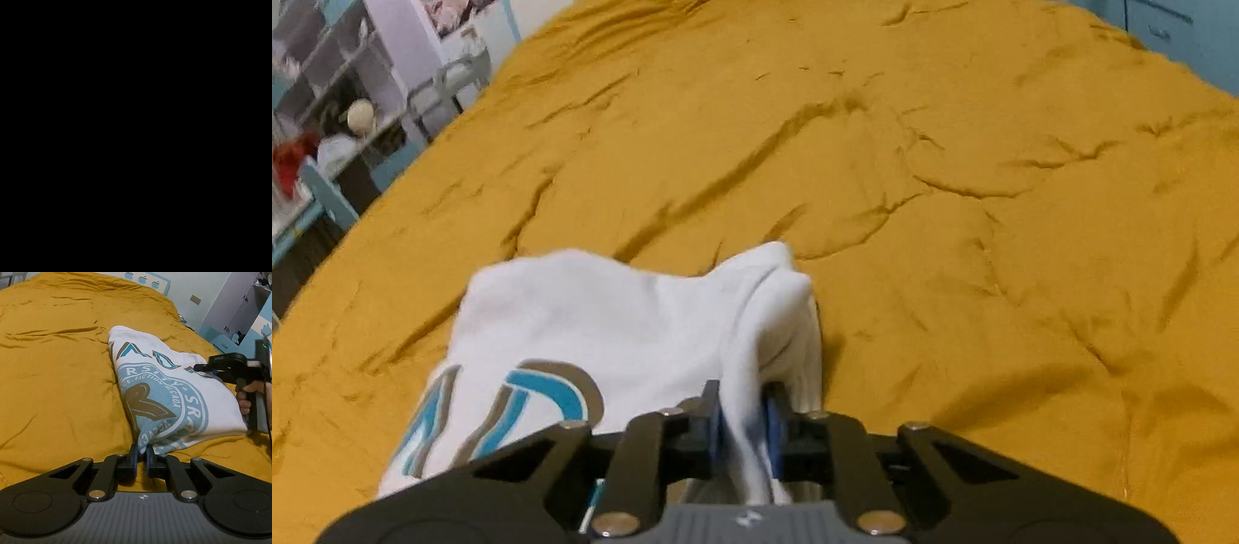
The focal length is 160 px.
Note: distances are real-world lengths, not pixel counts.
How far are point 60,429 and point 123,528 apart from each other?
13.5 cm

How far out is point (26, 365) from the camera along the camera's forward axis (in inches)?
7.98

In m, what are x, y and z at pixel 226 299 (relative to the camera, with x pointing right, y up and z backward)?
(1.090, 1.340, -1.323)

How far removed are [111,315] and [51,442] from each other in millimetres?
619

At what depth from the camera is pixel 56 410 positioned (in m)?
0.17

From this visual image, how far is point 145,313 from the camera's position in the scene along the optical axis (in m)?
0.92

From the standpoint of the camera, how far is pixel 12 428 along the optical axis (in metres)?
0.12

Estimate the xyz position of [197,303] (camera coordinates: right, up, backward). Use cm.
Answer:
(84.9, 148.5, -174.0)

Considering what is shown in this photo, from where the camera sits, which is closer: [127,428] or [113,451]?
[113,451]

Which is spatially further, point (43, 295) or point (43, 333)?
point (43, 295)

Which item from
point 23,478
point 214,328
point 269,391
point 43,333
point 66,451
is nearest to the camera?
point 23,478

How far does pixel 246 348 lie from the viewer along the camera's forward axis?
1370 mm

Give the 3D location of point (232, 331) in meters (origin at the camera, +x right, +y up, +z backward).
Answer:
(1.338, 1.076, -1.700)

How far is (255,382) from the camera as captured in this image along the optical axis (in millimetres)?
238

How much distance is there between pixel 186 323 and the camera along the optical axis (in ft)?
5.28

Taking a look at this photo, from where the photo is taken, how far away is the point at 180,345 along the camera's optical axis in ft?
1.88

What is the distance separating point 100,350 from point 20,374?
18.0 cm

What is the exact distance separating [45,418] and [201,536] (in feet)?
0.57

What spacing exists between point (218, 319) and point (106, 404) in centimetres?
205.0

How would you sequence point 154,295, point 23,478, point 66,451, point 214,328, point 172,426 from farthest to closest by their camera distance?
point 214,328, point 154,295, point 172,426, point 66,451, point 23,478

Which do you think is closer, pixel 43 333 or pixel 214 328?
pixel 43 333

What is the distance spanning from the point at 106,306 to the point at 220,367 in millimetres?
715

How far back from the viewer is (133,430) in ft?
0.64
